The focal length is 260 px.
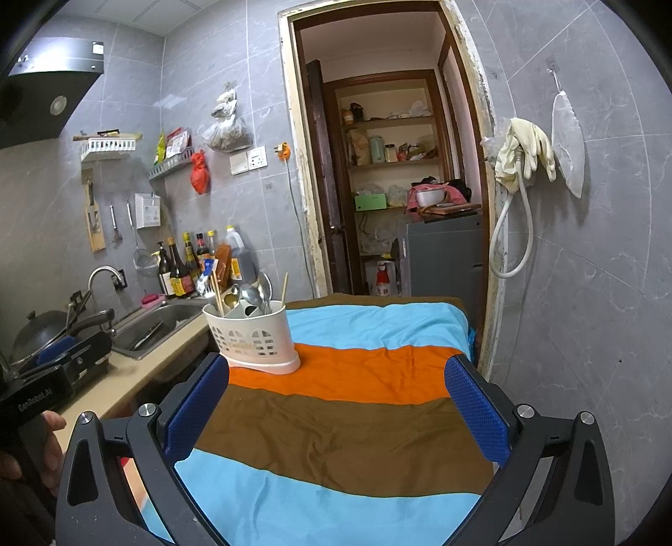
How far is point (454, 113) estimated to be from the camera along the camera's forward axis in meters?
1.487

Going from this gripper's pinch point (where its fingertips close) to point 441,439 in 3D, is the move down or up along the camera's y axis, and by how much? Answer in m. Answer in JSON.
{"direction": "down", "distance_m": 0.167}

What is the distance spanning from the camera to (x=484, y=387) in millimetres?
78

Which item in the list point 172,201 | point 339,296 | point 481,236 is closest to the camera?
point 339,296

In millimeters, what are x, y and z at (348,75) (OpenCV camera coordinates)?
(130, -1760, 1704)

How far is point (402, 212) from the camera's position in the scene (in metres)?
2.057

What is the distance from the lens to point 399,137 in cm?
192.9

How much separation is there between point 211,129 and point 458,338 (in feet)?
3.629

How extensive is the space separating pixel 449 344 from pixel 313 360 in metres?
0.275

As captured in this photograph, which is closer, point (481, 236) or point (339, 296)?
point (339, 296)

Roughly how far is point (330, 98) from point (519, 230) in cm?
185.7

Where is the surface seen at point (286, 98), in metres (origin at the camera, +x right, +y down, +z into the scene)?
(-0.183, -0.715, 0.817)

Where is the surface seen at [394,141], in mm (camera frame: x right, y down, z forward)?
(524, -1195, 1954)

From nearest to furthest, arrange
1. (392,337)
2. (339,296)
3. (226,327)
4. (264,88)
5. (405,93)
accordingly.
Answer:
1. (226,327)
2. (392,337)
3. (339,296)
4. (264,88)
5. (405,93)

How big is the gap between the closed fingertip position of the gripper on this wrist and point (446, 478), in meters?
0.243

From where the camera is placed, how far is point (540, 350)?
662mm

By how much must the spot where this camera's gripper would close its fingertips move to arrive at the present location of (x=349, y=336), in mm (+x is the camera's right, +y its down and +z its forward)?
(34, 85, 425)

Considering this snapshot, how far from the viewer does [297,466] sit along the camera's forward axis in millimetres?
257

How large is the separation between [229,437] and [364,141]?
87.13 inches

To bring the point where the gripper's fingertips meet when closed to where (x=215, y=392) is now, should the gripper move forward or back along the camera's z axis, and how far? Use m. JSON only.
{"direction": "back", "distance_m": 0.037}

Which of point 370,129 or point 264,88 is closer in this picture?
point 264,88

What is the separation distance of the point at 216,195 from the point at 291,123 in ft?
1.478

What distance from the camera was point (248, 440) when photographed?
0.302 metres

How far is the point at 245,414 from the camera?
35.6 centimetres

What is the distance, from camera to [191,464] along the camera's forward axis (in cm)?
25.4

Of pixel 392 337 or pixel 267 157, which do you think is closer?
pixel 392 337

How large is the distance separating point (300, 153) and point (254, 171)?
20.6 centimetres
